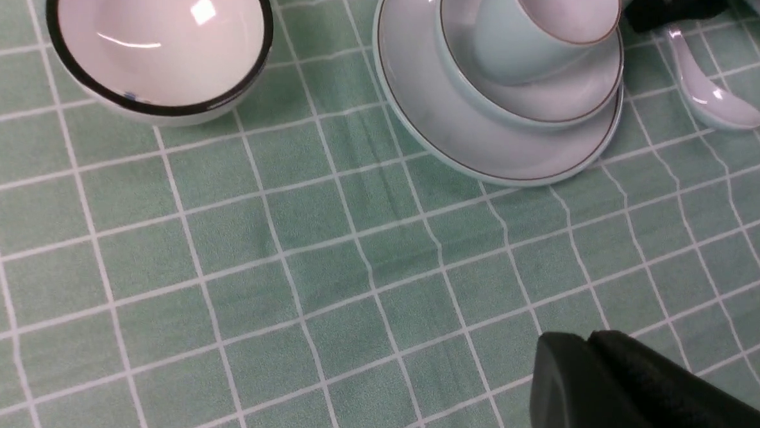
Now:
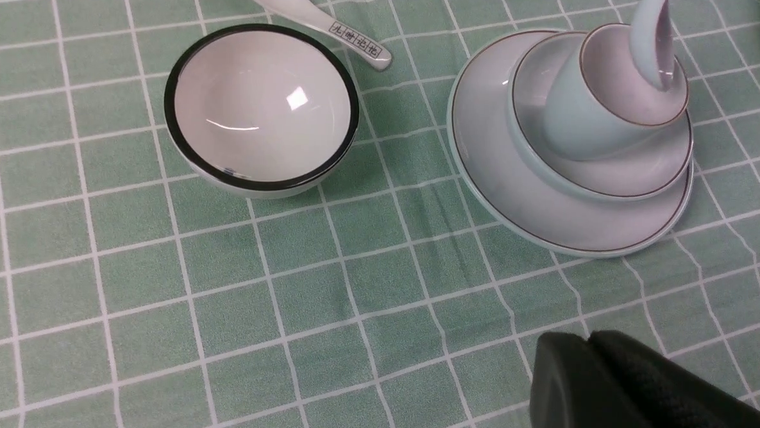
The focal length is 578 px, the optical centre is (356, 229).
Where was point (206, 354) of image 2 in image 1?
[116, 297]
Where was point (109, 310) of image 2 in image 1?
[2, 253]
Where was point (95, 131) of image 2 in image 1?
out of view
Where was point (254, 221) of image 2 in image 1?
[163, 152]
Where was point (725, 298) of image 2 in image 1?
[648, 226]
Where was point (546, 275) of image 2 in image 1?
[474, 206]
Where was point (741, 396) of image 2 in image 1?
[659, 319]
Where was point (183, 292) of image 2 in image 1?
[86, 231]
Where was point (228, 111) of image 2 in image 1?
[126, 27]
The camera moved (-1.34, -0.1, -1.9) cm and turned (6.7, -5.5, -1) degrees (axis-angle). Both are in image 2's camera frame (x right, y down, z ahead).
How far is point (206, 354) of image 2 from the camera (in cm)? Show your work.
Same point in image 1: (116, 297)
Lens distortion: small
Corrected for the turn = (116, 297) rotated by (-6.7, 5.5, 1) degrees = (173, 360)
Shift in x = 173 − 206 = -33 px
Pixels from centre = 173 − 356 = -183 px
Depth = (focal length × move right − pixels from centre × move ahead) ÷ shift = (578 × (-1.34) − (-183) × (-1.9)) ÷ (-33) = (-774.52 − 347.7) ÷ (-33) = -1122.22 ÷ (-33) = 34.0 cm
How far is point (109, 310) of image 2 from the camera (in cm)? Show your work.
Same point in image 1: (2, 253)
Lens distortion: small
Corrected for the turn = (2, 253) rotated by (-6.7, 5.5, 1) degrees = (70, 313)
Shift in x = 70 − 109 = -39 px
Pixels from centre = 70 − 356 = -286 px
Depth = (focal length × move right − pixels from centre × move ahead) ÷ shift = (578 × (-1.34) − (-286) × (-1.9)) ÷ (-39) = (-774.52 − 543.4) ÷ (-39) = -1317.92 ÷ (-39) = 33.8 cm
